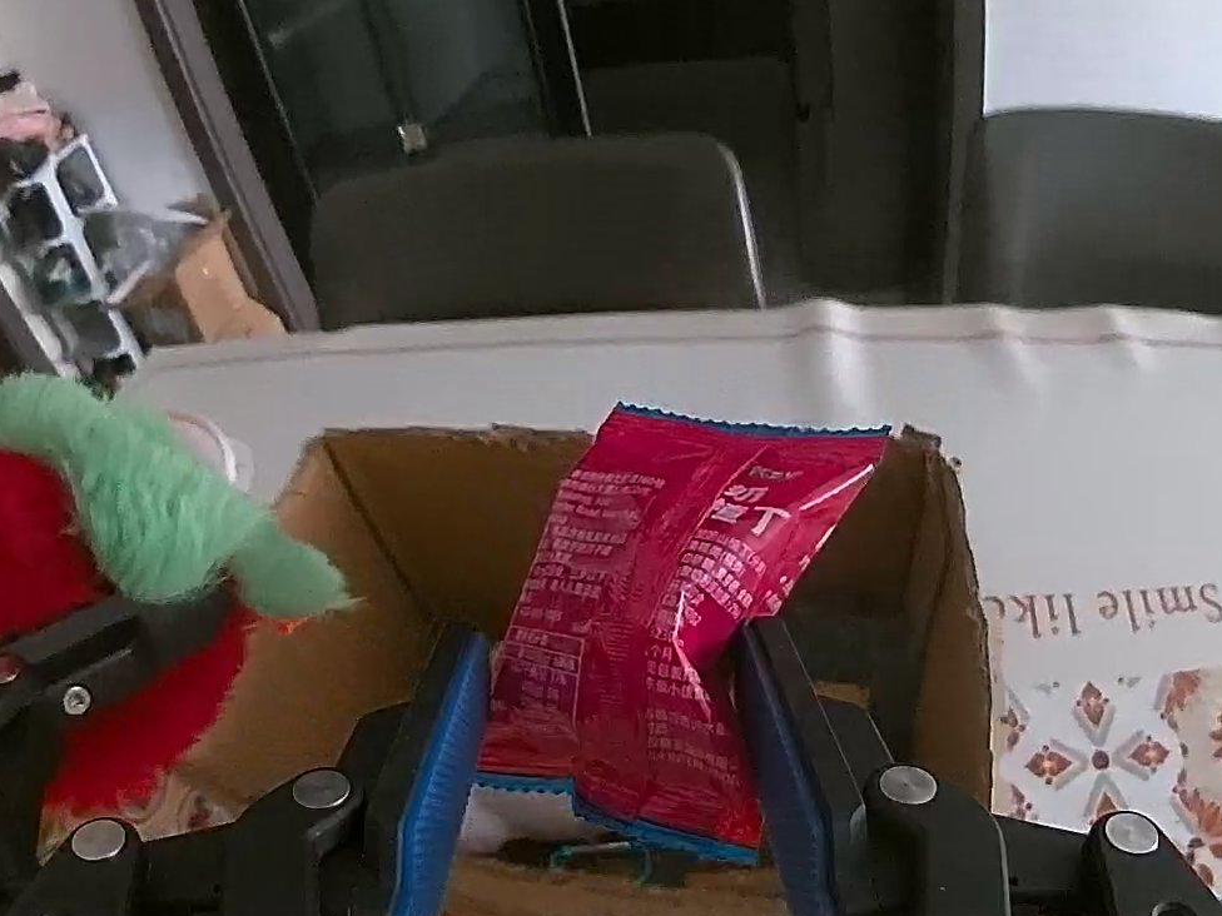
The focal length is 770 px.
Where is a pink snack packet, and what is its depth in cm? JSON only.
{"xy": [684, 531], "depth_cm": 11.4}
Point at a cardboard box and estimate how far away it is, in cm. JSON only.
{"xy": [426, 519], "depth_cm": 31.1}
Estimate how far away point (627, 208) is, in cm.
54.7
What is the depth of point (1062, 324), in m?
0.478
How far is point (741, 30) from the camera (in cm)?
275.3
